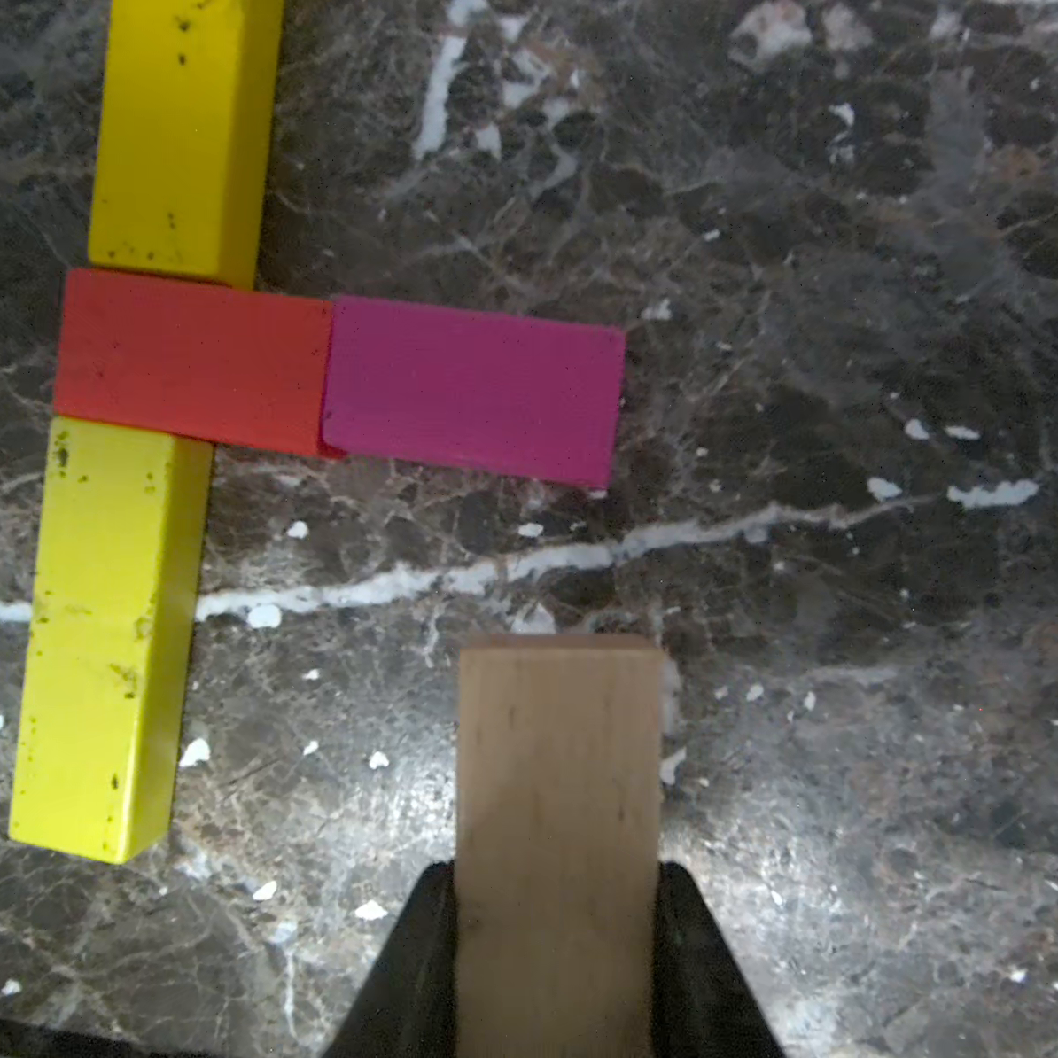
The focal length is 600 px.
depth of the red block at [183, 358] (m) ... 0.125
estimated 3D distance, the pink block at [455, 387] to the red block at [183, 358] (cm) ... 5.8
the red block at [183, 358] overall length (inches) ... 2.3
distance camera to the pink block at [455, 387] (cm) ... 12.0
